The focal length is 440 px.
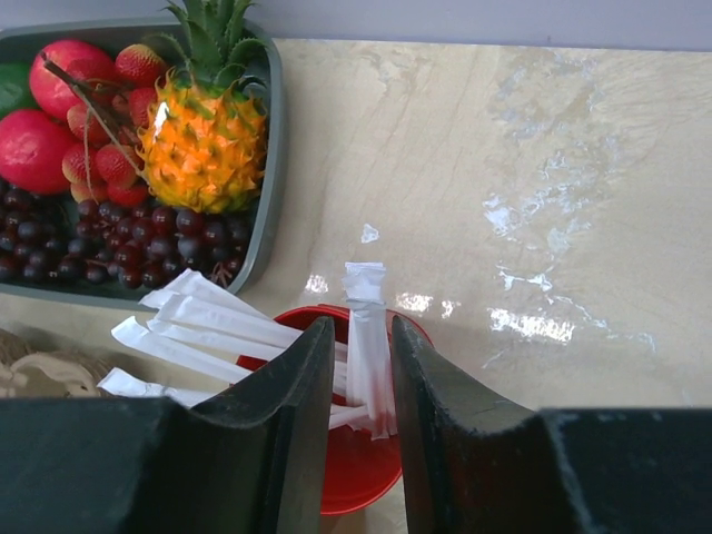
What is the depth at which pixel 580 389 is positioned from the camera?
0.337 metres

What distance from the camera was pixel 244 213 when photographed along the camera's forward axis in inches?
15.05

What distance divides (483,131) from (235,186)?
8.34 inches

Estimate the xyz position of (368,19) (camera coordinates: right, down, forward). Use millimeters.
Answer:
(3, -223, 381)

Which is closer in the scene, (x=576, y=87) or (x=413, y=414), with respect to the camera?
(x=413, y=414)

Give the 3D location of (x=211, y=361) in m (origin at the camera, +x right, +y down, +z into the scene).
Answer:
(-0.071, 0.040, 0.203)

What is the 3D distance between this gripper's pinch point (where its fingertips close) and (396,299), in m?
0.229

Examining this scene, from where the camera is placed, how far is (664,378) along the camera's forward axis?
1.065 ft

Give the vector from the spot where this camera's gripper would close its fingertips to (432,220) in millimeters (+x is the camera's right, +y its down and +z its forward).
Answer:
(59, -63, 226)

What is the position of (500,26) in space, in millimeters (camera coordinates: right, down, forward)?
(112, -205, 358)

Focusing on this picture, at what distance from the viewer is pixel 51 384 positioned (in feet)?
1.299

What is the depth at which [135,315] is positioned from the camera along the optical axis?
0.432m

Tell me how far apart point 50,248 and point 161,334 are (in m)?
0.312

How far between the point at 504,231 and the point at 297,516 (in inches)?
12.58

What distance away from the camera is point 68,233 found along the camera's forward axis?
0.443 metres

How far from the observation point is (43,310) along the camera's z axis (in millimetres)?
461

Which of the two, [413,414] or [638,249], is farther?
[638,249]

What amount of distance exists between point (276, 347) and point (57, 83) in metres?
0.358

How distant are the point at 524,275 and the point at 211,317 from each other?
0.253m

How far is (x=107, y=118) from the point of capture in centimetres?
36.3

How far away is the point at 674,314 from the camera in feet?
1.074

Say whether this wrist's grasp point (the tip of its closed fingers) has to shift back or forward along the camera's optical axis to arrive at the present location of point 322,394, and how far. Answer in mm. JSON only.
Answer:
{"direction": "back", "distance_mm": 36}

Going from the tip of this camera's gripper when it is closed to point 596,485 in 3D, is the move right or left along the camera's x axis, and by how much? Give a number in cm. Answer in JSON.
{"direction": "right", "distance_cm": 1.8}

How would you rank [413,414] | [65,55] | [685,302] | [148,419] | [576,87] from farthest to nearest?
[65,55] > [576,87] > [685,302] > [413,414] > [148,419]

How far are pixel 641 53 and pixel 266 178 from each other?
0.318 metres

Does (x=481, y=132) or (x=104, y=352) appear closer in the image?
(x=481, y=132)

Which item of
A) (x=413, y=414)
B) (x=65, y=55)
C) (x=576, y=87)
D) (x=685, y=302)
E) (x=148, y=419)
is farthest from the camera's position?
(x=65, y=55)
